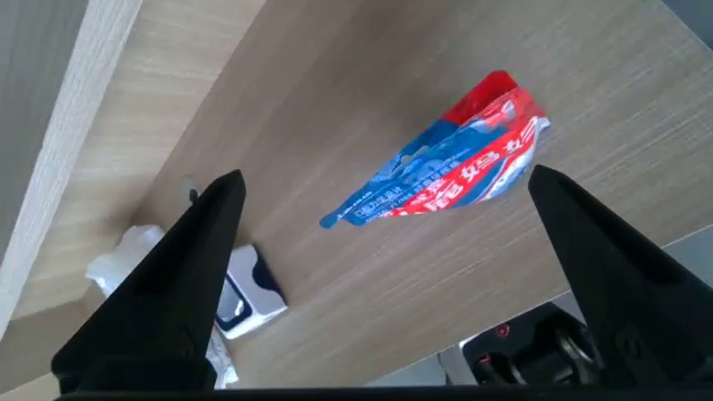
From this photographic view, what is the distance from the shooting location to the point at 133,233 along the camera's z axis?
2.172ft

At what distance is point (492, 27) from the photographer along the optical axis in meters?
0.345

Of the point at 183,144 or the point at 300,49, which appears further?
the point at 183,144

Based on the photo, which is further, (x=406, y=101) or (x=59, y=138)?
(x=406, y=101)

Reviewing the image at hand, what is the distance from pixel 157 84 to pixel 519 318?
533mm

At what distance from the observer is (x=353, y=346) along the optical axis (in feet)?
1.566

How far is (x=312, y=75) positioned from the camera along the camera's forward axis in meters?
0.456

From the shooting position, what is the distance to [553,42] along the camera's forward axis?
0.323 m

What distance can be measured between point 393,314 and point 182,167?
1.420 feet

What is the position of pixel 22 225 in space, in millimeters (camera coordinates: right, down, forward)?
(-292, 27, 309)

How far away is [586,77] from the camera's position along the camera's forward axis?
1.029ft

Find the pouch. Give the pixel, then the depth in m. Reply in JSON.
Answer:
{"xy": [388, 177], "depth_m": 0.229}

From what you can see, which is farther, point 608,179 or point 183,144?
point 183,144

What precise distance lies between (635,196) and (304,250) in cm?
37.0

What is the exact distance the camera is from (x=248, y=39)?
1.648 ft

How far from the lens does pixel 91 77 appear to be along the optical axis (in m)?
0.239

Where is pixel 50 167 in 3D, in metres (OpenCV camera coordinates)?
(-0.241, -0.021, 0.279)

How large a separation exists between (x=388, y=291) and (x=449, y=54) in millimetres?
274
